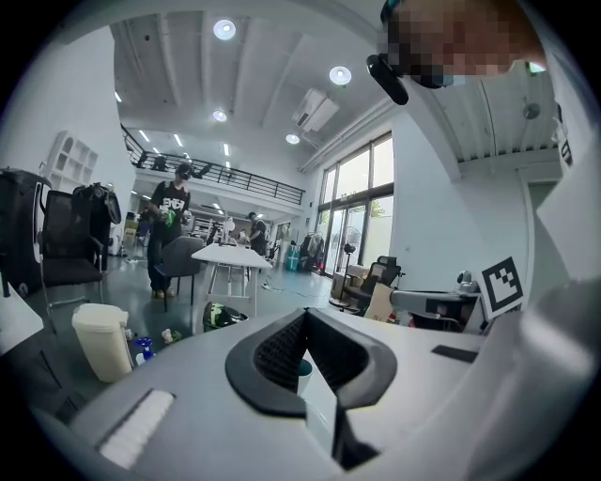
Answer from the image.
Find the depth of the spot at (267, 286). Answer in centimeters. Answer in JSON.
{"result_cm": 268.7}
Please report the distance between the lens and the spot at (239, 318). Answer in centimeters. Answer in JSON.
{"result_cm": 115.2}
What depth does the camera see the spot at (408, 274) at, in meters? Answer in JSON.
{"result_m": 2.089}
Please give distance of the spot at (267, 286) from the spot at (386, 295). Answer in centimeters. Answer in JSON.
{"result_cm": 274.4}
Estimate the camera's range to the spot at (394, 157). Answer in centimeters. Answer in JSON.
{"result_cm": 257.3}
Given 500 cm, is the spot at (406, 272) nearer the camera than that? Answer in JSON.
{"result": true}
